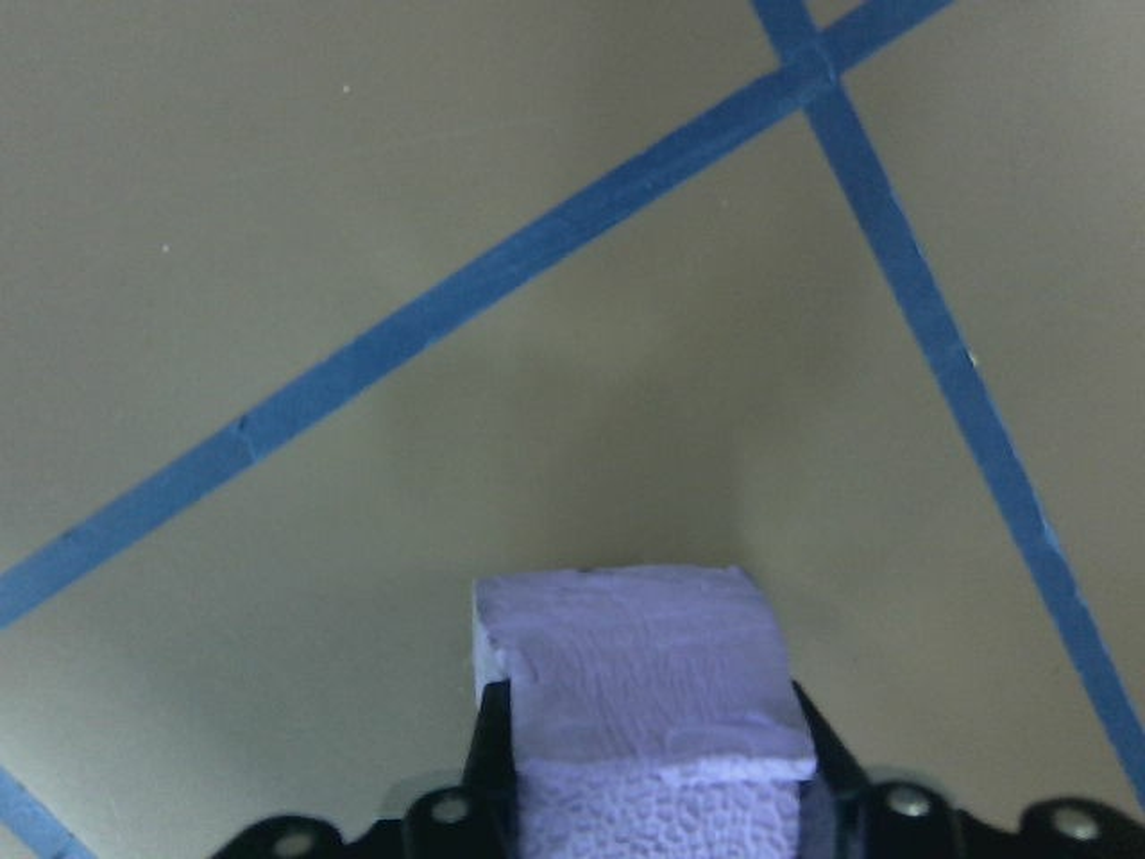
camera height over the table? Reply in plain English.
The camera is at 17.9 cm.
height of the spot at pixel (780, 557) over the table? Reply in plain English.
It's 0.0 cm up.
